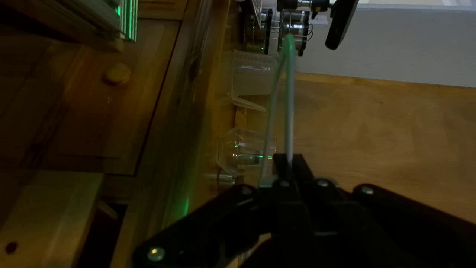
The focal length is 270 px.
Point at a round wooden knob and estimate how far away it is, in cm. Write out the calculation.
Pixel: (118, 73)
Edge pixels: (109, 82), (128, 67)
Size in the image = sqrt((128 - 109)**2 + (82 - 67)**2) = 24 px
Physical size ~ 4.5 cm
Depth = focal length * physical size / size in the image = 270 * 4.5 / 24 = 50.6 cm
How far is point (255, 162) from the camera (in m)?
0.516
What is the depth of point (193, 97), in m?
0.435
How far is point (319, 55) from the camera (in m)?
1.074
